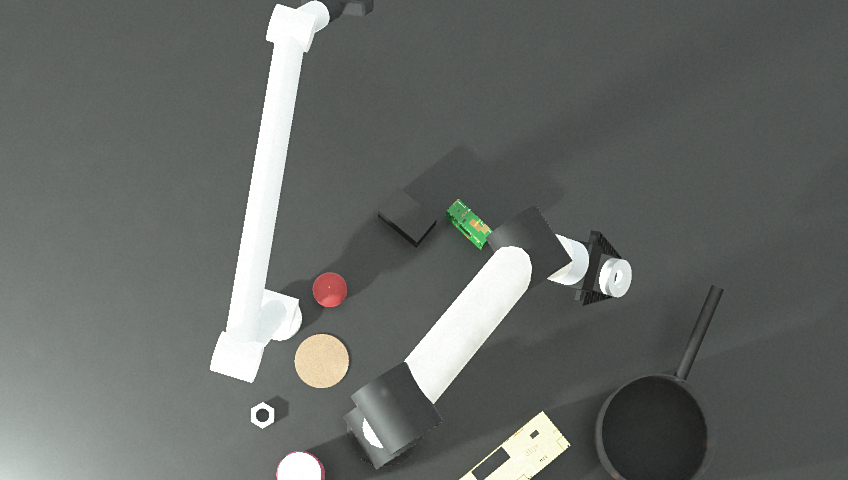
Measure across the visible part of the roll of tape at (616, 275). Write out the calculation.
Physical size ≈ 6.5 cm
Edge pixels: (616, 258), (616, 296)
Size in the image = 296 − 258 = 38 px
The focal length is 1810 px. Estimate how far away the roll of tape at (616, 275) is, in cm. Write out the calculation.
Depth = focal length × physical size ÷ size in the image = 1810 × 6.5 ÷ 38 = 309.6 cm
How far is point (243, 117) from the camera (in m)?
3.222
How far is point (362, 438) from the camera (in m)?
3.030
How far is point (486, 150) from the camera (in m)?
3.225
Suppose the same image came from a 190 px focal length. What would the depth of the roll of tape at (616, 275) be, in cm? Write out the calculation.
Depth = focal length × physical size ÷ size in the image = 190 × 6.5 ÷ 38 = 32.5 cm
